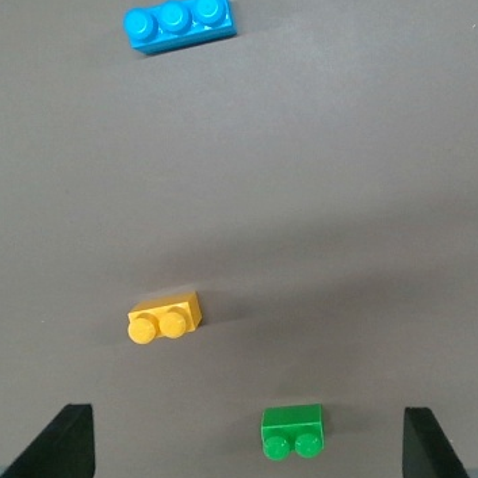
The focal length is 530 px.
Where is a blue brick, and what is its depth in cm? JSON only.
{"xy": [180, 22], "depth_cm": 45.8}
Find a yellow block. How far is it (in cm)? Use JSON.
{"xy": [167, 320], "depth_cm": 50.0}
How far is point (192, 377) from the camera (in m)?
0.568
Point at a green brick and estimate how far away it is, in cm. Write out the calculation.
Location: (294, 432)
Opposite edges: (260, 434), (324, 430)
Apparent span = √((324 - 260)² + (434 - 430)²) = 64 px
Actual span ≈ 6.5 cm
Depth = focal length · actual span / apparent span = 530 · 6.5 / 64 = 53.8 cm
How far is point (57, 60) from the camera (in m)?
0.517
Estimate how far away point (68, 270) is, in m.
0.552
